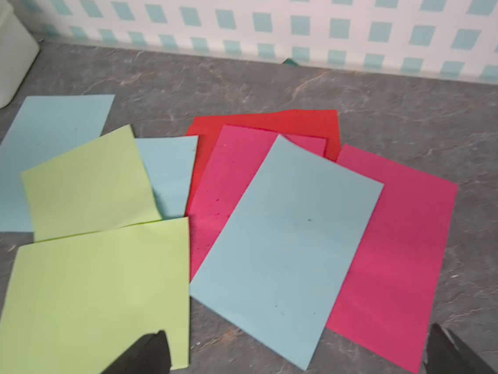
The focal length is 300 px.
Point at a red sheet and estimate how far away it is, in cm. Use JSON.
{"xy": [265, 122], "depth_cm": 42.8}
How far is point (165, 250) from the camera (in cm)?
34.8
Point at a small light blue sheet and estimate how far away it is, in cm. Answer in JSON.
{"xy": [168, 171], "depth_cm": 39.8}
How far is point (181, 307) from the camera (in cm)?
32.2
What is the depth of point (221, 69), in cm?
48.1
